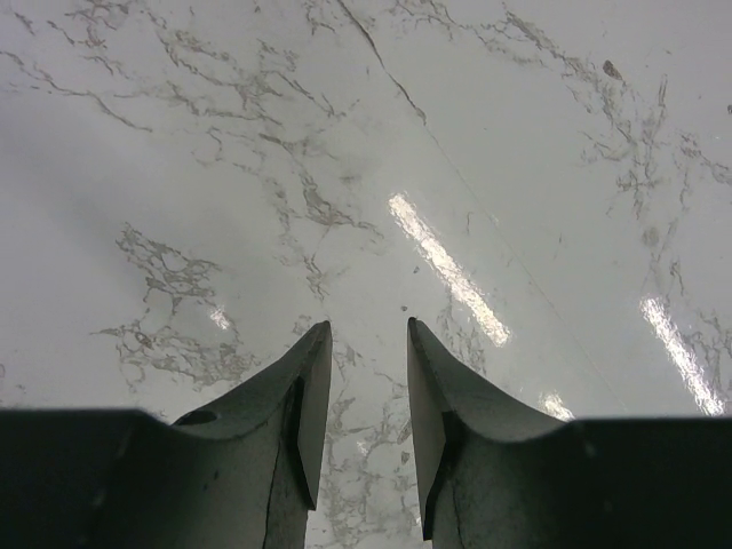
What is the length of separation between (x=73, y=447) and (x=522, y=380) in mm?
279

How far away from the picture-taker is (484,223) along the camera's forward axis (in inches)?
10.12

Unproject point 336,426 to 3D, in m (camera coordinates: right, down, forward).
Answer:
(-0.020, 0.086, 0.256)

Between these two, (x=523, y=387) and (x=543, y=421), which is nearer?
(x=543, y=421)

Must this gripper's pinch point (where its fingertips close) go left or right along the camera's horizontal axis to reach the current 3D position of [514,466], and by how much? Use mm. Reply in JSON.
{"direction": "right", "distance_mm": 16}

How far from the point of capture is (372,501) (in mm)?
269

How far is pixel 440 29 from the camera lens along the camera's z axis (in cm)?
23.3

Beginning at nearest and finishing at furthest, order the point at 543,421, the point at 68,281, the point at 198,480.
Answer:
1. the point at 198,480
2. the point at 543,421
3. the point at 68,281

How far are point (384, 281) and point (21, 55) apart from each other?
195 mm

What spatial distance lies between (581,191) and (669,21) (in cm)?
11.3

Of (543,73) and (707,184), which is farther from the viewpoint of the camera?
(707,184)

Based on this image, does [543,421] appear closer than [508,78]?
Yes

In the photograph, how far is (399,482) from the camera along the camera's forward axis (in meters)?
0.272

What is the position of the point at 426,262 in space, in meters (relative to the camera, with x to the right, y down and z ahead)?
(0.030, -0.008, 0.252)

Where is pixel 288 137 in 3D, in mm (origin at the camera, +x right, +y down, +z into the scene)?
(-42, -69, 224)

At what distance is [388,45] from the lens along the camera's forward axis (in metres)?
0.228

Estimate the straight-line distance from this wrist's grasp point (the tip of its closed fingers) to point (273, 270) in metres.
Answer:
0.099

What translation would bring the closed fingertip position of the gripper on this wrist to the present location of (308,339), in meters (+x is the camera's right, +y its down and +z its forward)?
(-0.016, -0.001, -0.025)

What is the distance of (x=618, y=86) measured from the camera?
0.263 meters

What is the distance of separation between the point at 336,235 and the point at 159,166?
92mm

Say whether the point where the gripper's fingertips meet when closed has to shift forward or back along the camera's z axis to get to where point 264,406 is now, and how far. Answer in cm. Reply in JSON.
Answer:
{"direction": "back", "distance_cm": 7.0}

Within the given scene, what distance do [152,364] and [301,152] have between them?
131 mm

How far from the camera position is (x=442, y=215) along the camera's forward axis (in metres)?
0.250

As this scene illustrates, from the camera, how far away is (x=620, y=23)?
0.257 metres

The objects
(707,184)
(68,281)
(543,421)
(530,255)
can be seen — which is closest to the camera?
(543,421)

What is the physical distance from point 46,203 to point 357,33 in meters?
0.168

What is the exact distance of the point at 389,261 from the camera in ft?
0.810
